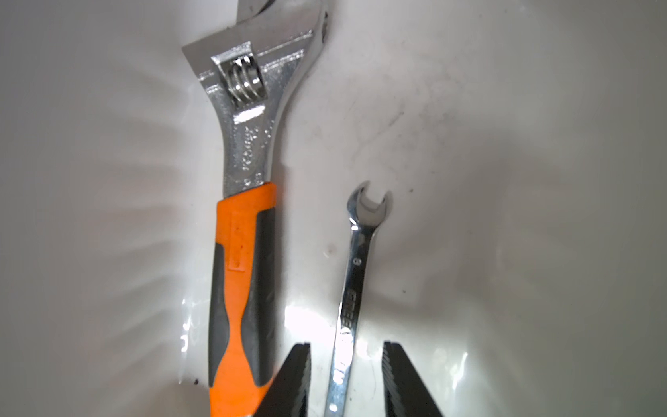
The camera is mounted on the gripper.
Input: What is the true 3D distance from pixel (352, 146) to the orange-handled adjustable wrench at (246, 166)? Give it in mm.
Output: 43mm
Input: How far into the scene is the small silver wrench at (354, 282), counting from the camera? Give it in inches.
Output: 4.5in
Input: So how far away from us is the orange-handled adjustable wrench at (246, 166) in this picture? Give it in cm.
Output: 10.7cm
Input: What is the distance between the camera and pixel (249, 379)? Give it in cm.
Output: 11.5cm
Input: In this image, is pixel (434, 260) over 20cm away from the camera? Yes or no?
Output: no
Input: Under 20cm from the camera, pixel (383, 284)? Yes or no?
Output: yes
